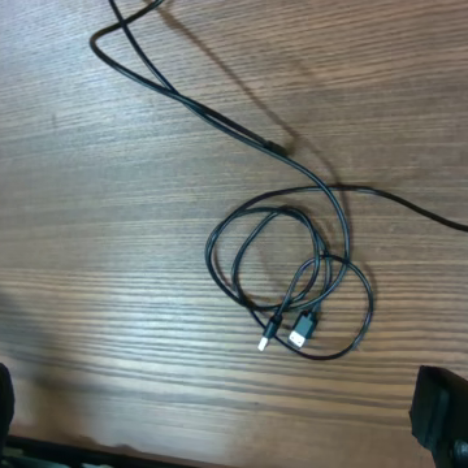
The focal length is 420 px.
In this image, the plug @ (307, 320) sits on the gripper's right.
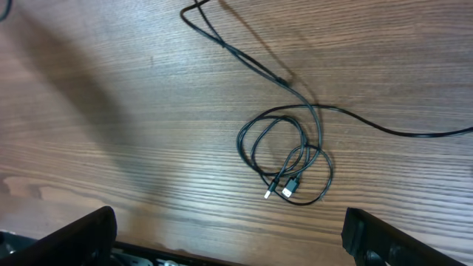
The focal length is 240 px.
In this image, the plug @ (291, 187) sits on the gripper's right.
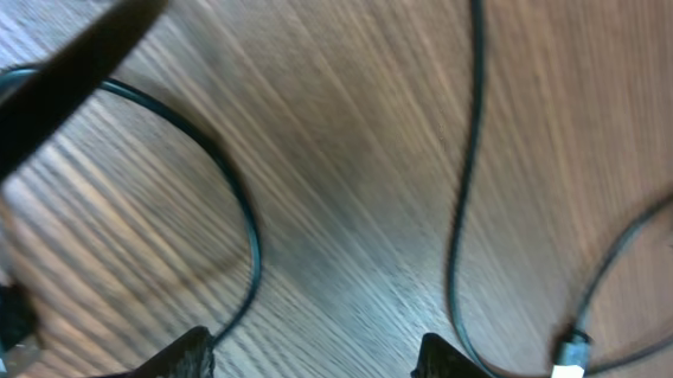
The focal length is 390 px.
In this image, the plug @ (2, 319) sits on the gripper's left.
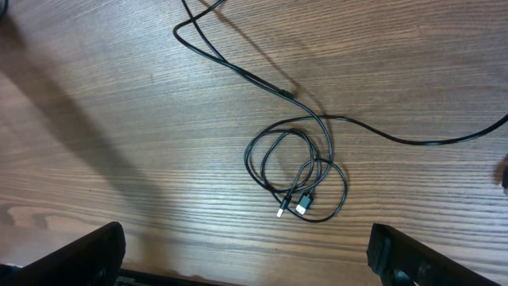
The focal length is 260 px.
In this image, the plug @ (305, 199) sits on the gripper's right.
